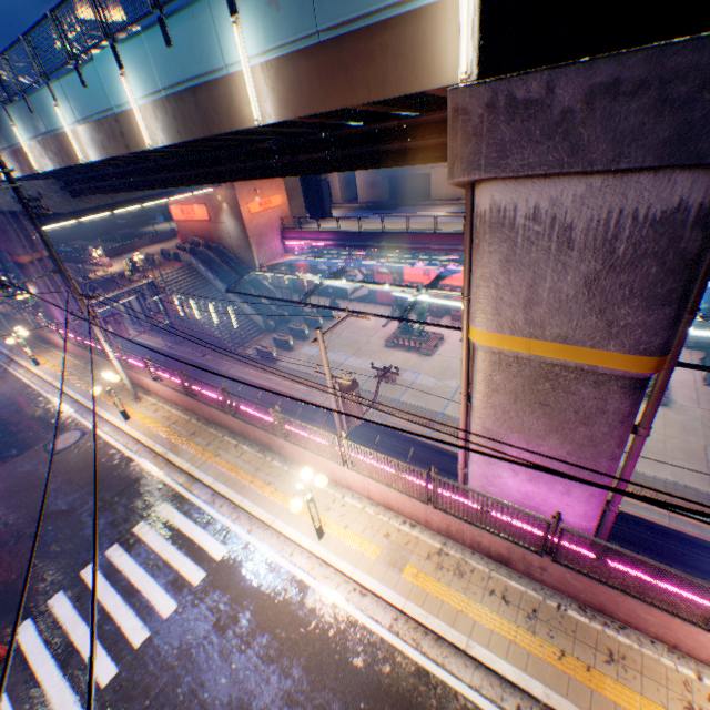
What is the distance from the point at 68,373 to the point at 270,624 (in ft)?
60.7

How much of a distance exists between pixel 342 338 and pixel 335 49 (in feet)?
81.0

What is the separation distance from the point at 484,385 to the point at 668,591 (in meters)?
4.52

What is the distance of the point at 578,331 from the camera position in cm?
622

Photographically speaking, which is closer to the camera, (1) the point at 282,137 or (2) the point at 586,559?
(2) the point at 586,559

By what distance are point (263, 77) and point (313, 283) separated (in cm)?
3187

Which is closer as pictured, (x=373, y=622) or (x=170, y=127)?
(x=373, y=622)

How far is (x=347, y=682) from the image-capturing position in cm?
696

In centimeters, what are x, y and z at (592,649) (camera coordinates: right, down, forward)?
(451, 558, 673)

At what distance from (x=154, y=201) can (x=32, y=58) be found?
18.3m

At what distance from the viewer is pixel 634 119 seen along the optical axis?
4.49m

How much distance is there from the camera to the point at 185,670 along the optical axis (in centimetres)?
749

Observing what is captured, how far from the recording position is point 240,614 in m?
8.27

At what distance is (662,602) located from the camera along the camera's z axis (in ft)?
20.9

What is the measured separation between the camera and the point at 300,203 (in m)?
44.2

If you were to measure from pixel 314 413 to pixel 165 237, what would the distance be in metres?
38.4

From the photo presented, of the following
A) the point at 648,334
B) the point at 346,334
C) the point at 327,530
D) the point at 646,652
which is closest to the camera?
the point at 648,334

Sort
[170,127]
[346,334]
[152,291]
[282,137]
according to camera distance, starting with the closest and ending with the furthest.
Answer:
[170,127], [282,137], [346,334], [152,291]

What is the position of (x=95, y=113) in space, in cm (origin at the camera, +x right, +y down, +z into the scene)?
(-873, -813, 1196)

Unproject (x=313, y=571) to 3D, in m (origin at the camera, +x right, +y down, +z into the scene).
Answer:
(-1.04, 5.40, 8.84)

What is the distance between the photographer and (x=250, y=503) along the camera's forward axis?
10.6 metres

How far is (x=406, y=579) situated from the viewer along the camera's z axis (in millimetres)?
8211

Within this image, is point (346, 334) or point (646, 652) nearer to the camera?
point (646, 652)
